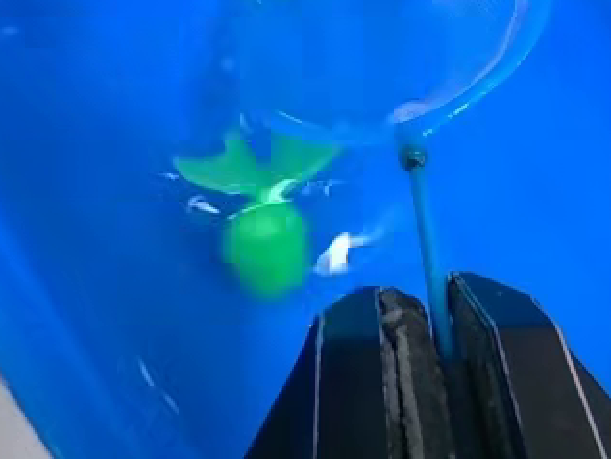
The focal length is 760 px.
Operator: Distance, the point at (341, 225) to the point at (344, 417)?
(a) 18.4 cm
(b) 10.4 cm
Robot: (b) 10.4 cm
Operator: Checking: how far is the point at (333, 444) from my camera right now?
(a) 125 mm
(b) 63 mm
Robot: (b) 63 mm
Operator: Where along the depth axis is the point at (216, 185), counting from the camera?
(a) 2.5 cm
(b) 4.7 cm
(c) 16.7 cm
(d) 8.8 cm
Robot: (c) 16.7 cm
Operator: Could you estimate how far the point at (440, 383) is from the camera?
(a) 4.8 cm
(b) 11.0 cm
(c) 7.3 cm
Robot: (c) 7.3 cm
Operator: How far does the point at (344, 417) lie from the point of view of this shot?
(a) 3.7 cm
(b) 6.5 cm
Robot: (b) 6.5 cm
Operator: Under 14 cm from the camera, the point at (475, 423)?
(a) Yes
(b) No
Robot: (a) Yes
